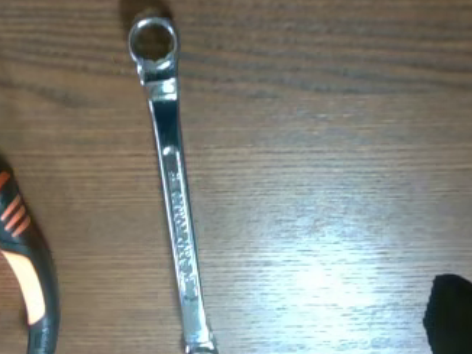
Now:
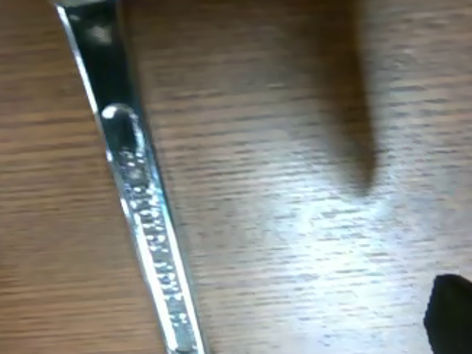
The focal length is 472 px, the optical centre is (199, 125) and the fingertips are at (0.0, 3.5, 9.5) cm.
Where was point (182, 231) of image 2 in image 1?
[195, 226]
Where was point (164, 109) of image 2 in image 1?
[192, 153]
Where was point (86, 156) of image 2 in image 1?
[148, 176]
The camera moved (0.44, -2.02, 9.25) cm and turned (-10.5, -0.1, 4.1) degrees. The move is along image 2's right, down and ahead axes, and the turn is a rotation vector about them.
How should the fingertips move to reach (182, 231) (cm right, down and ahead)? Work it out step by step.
Match in image 1: (195, 226)
Lens distortion: small
Corrected for the turn = (195, 226) rotated by (10.5, 0.1, -4.1) degrees = (200, 138)
Shift in y = 138 − 231 = -93 px
Pixels from centre = 138 − 125 = 13 px
Depth = (focal length × move down − pixels from centre × move ahead) ÷ shift = (472 × (-2.02) − 13 × 9.25) ÷ (-93) = (-953.44 − 120.25) ÷ (-93) = -1073.69 ÷ (-93) = 11.5 cm
Right of the camera = (x − centre x) × depth ÷ focal length = (182 − 199) × 11.5 ÷ 472 = -0.4 cm
Down from the camera = (y − centre y) × depth ÷ focal length = (231 − 125) × 11.5 ÷ 472 = 2.6 cm
From the fingertips = (right, down, depth) − fingertips = (-0.4, 2.6, 11.5) − (0.0, 3.5, 9.5) = (-0.4, -0.9, 2.0) cm
Would closing now pinch that exact spot? no
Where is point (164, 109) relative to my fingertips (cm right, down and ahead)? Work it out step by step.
Match in image 1: (192, 153)
Lens distortion: small
Corrected for the turn = (192, 153) rotated by (10.5, 0.1, -4.1) degrees = (192, 67)
Shift in y = 67 − 109 = -42 px
Pixels from centre = 67 − 125 = -58 px
Depth = (focal length × move down − pixels from centre × move ahead) ÷ shift = (472 × (-2.02) − (-58) × 9.25) ÷ (-42) = (-953.44 − (-536.5)) ÷ (-42) = -416.94 ÷ (-42) = 9.9 cm
Right of the camera = (x − centre x) × depth ÷ focal length = (164 − 199) × 9.9 ÷ 472 = -0.7 cm
Down from the camera = (y − centre y) × depth ÷ focal length = (109 − 125) × 9.9 ÷ 472 = -0.3 cm
From the fingertips = (right, down, depth) − fingertips = (-0.7, -0.3, 9.9) − (0.0, 3.5, 9.5) = (-0.7, -3.8, 0.4) cm
Would closing now pinch that exact spot? no
